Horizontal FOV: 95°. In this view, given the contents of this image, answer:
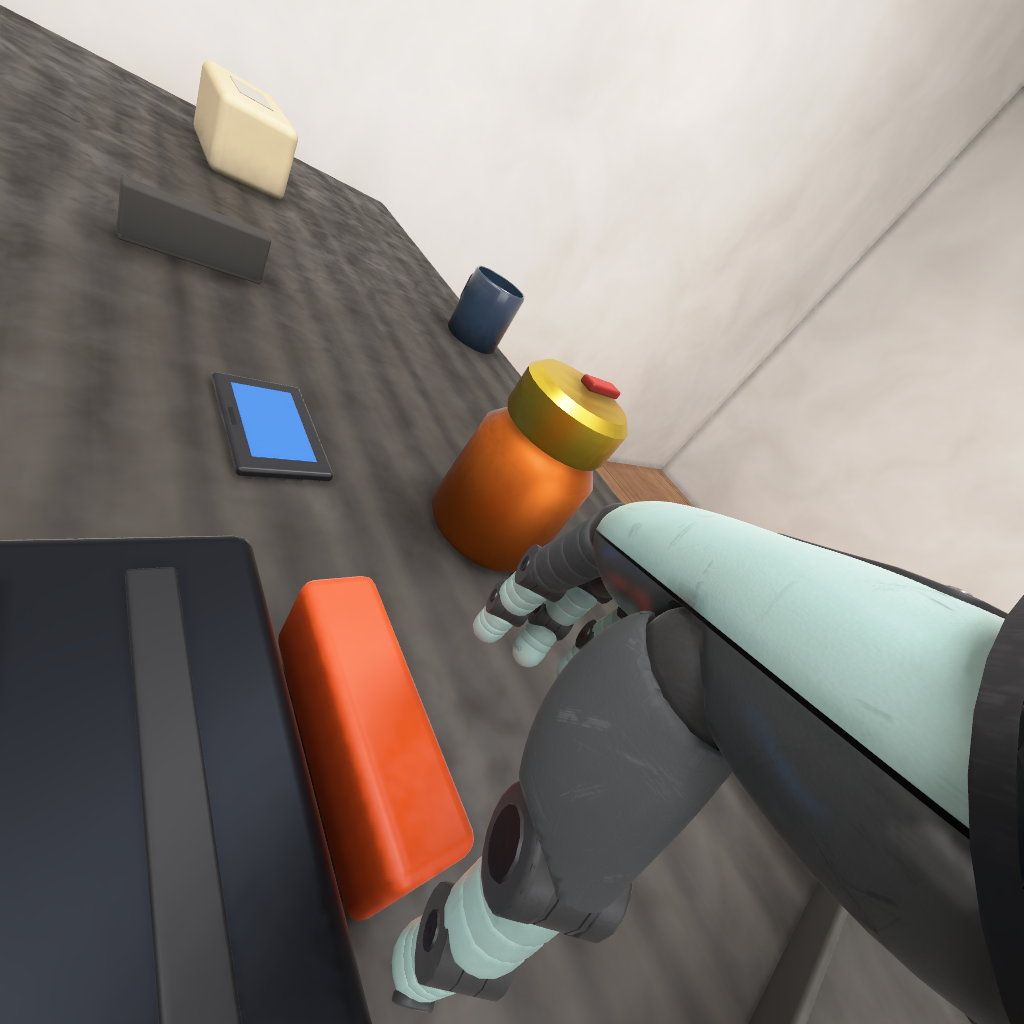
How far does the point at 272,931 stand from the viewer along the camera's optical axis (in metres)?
0.12

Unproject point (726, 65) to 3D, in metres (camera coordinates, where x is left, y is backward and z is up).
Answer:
(-0.644, -1.411, 1.340)

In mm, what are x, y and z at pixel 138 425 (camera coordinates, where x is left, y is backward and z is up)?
(237, -298, 55)

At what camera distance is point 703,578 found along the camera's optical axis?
0.07 metres

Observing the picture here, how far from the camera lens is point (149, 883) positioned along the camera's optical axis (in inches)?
4.60

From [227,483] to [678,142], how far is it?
1845mm

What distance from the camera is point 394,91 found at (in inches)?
42.90

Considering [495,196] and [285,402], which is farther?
[495,196]

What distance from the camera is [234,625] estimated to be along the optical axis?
17.3 centimetres

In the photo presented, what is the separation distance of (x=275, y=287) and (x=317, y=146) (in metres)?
0.85

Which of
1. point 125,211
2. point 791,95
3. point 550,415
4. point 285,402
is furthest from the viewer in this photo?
point 791,95

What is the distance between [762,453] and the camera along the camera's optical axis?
2.88 metres

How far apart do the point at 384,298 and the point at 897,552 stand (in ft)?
9.23

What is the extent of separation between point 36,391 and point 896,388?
10.383ft

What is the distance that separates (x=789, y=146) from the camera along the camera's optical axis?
1749 millimetres

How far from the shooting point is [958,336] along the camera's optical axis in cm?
225.6

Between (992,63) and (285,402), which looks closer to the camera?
(285,402)

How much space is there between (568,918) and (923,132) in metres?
3.14

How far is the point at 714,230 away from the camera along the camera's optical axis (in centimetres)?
188.6

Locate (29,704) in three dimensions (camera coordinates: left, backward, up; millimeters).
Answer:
(132, -129, -53)

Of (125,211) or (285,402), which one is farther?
(125,211)

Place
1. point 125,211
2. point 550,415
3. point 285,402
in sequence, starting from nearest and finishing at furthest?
point 550,415 < point 285,402 < point 125,211

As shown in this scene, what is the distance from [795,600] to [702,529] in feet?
0.09
